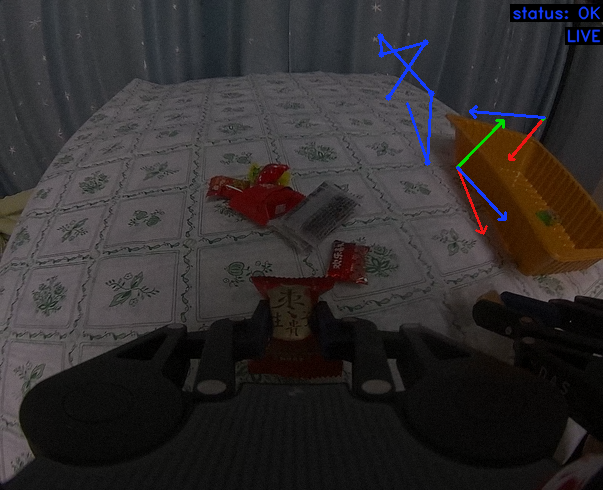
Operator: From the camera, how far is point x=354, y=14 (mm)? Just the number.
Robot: 597
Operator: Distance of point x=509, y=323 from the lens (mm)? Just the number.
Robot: 131
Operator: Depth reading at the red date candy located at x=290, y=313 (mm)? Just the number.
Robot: 138
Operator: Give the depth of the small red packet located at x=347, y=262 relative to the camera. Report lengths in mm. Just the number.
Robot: 217
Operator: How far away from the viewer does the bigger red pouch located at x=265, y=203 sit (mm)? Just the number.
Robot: 246
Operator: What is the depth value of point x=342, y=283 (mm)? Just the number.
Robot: 217
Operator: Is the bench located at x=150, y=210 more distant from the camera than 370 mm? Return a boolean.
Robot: false
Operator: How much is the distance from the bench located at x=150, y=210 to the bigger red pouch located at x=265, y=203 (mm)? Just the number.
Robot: 128
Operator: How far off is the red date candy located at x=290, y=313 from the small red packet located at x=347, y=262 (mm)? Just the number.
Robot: 91
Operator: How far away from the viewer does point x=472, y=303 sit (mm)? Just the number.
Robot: 202
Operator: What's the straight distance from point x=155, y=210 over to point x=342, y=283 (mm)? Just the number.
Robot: 200
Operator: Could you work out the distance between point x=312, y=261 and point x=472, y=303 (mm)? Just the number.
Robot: 145
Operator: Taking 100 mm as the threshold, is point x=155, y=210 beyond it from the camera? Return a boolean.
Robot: true
